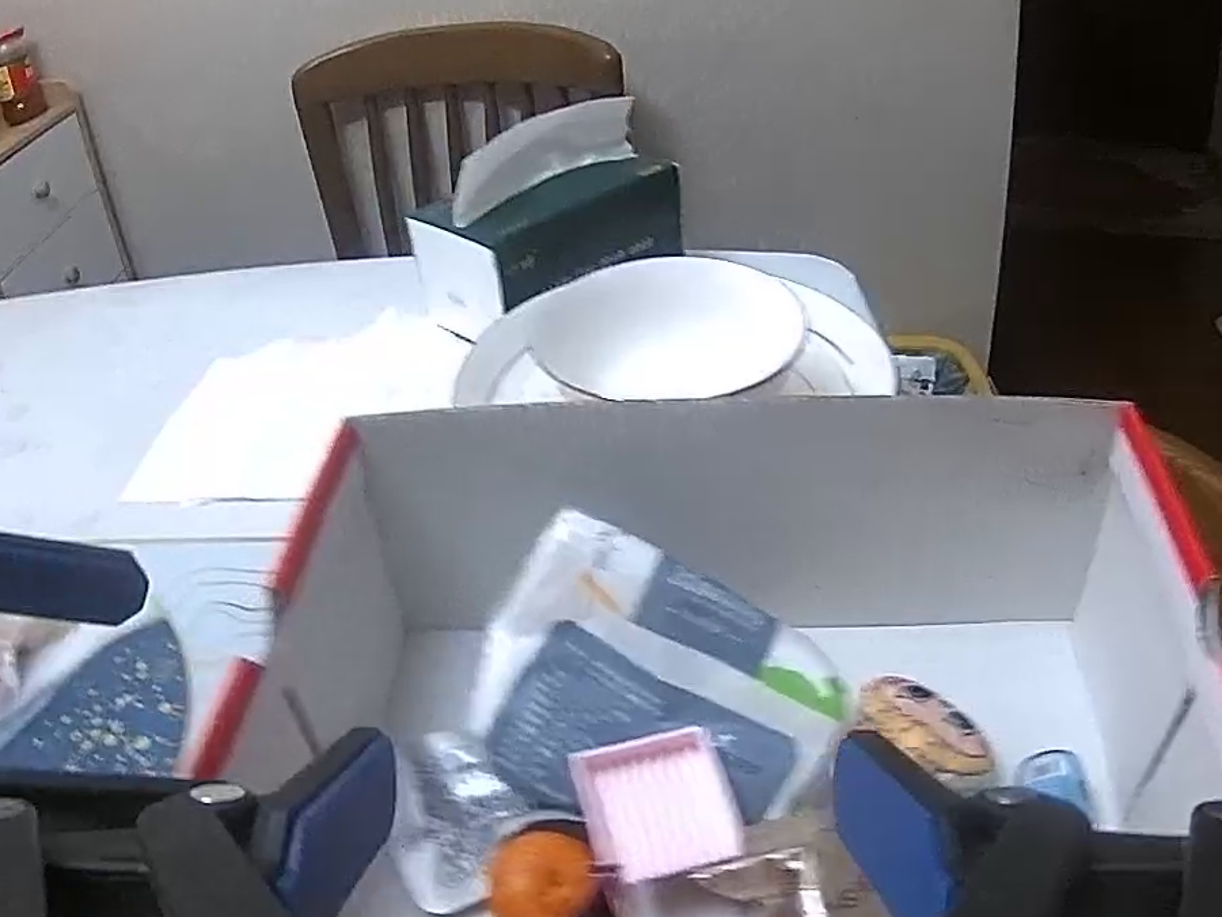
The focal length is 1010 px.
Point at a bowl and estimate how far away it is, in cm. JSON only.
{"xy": [644, 329], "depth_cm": 44.3}
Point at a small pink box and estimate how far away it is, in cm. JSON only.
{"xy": [659, 807], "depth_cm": 29.8}
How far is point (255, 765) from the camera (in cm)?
26.2
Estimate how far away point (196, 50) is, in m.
1.189
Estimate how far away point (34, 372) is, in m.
0.631
